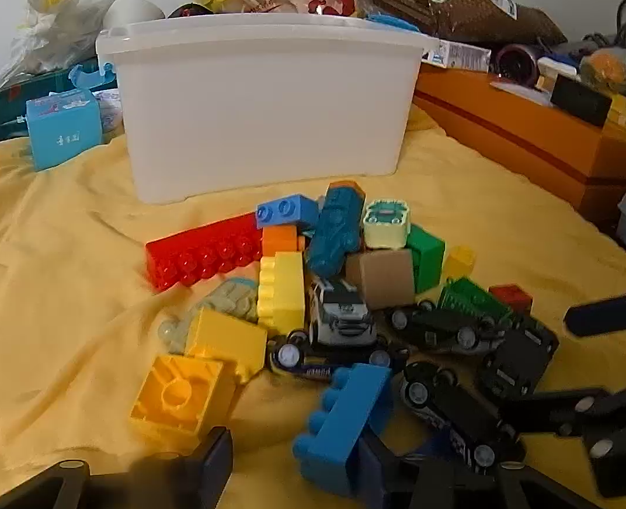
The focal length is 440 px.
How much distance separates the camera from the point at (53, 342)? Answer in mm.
about 191 mm
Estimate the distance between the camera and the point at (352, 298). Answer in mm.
about 201 mm
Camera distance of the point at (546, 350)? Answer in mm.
about 198 mm
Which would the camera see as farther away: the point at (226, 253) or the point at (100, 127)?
the point at (100, 127)
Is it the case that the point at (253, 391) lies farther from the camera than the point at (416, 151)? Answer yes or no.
no
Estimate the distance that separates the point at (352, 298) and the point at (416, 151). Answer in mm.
about 310 mm
